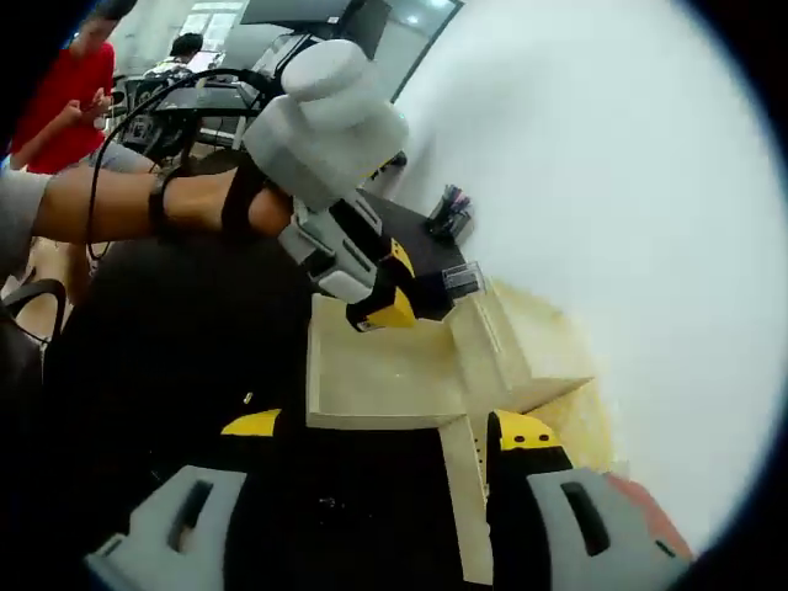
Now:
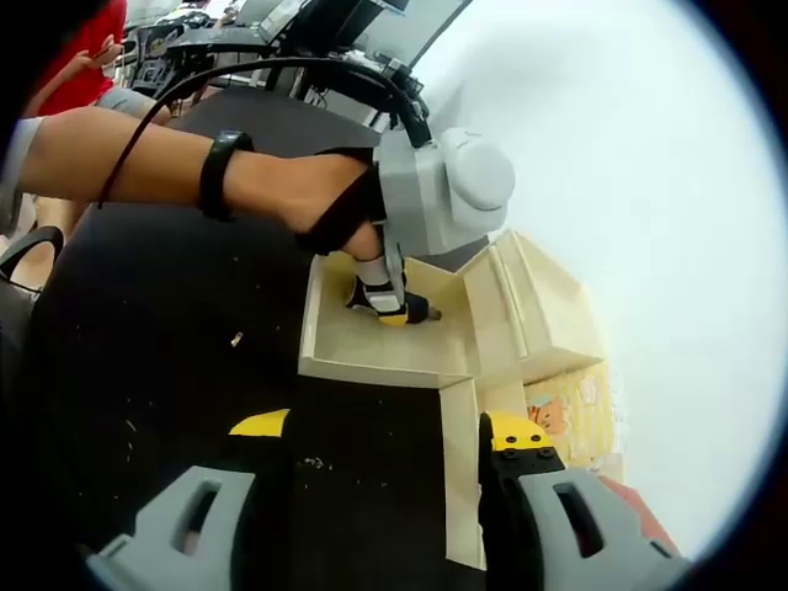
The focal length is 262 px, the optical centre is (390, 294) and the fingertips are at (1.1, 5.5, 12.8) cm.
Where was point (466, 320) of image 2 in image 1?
[455, 363]
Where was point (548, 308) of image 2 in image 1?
[529, 338]
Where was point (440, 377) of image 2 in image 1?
[437, 417]
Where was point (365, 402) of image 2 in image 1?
[369, 446]
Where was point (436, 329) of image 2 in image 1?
[428, 374]
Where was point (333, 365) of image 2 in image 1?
[338, 417]
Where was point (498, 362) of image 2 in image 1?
[489, 397]
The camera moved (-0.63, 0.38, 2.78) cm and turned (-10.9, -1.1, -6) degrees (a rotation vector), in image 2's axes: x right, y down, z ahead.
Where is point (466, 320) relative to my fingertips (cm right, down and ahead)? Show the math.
Match in image 1: (455, 363)
Lens distortion: too large to triangulate
Depth ≈ 31.8 cm
Right of the camera ≈ 9.5 cm
Down from the camera ≈ 3.2 cm
Offset = (right, down, depth) − fingertips = (9.5, 3.2, 31.8) − (1.1, 5.5, 12.8) = (8.4, -2.3, 19.0) cm
Between the fingers? no
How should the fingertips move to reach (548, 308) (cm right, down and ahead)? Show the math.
Match in image 1: (529, 338)
Lens distortion: too large to triangulate
Depth ≈ 20.7 cm
Right of the camera ≈ 14.4 cm
Down from the camera ≈ 1.2 cm
Offset = (right, down, depth) − fingertips = (14.4, 1.2, 20.7) − (1.1, 5.5, 12.8) = (13.3, -4.3, 7.9) cm
Between the fingers? no
